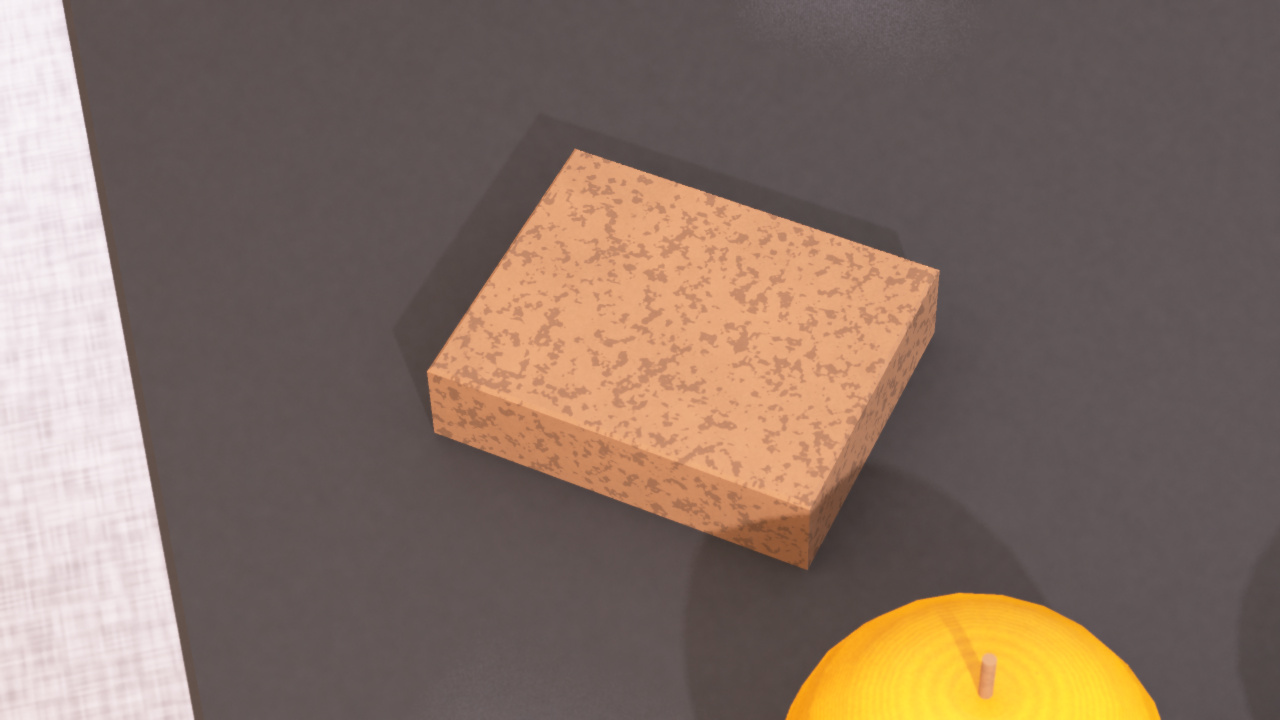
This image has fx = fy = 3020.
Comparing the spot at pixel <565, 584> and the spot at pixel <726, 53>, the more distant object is the spot at pixel <726, 53>.
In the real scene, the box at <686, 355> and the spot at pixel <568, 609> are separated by 57 millimeters, point to point.
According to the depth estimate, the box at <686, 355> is 615 millimeters from the camera.
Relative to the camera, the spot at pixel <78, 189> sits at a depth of 1804 millimeters.
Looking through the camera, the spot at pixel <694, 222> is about 638 millimeters away.
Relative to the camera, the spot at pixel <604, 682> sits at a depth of 591 millimeters.
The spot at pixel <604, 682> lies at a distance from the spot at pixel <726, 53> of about 175 millimeters.
